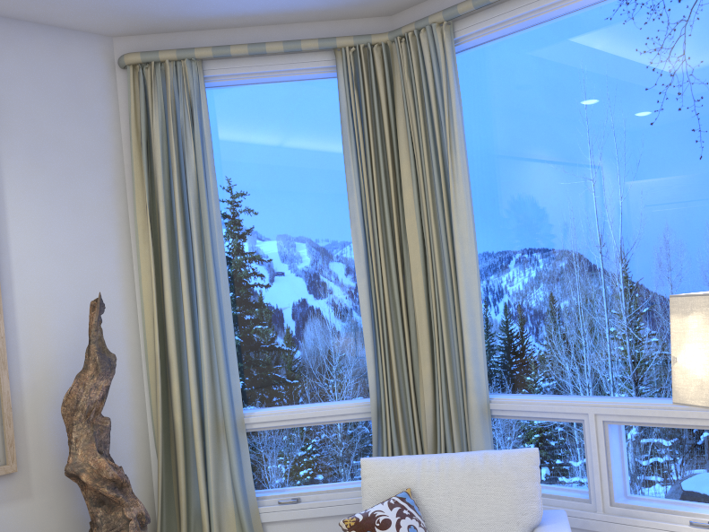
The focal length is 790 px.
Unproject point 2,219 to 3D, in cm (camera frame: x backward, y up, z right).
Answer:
(-312, 18, -136)

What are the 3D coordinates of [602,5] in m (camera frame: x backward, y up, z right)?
(-2.90, 0.94, 0.90)

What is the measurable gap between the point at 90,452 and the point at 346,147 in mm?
1622

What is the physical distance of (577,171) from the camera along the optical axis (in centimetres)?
299

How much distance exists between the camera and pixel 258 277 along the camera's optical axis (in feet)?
11.7

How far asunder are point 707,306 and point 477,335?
119 centimetres

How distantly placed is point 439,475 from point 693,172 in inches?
52.9

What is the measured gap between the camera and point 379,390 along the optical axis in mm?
3457

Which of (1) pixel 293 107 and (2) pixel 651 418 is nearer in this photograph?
(2) pixel 651 418

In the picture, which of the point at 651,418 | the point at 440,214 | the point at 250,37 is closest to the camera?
the point at 651,418

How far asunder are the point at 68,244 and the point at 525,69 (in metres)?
1.97

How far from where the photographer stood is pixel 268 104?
11.8 feet

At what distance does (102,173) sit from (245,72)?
29.6 inches

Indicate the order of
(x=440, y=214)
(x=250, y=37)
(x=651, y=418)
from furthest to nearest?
(x=250, y=37), (x=440, y=214), (x=651, y=418)

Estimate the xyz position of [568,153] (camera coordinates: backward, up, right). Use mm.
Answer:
(-3015, 425, 815)

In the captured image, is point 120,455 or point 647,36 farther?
point 120,455

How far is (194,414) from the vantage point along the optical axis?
3.36 meters

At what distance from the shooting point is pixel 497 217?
10.7ft

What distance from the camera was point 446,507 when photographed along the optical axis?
8.69 feet

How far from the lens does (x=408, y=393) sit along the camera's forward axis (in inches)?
135

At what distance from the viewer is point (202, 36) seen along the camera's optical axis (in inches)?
139

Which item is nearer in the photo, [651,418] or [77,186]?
[651,418]

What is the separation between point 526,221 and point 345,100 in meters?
0.96
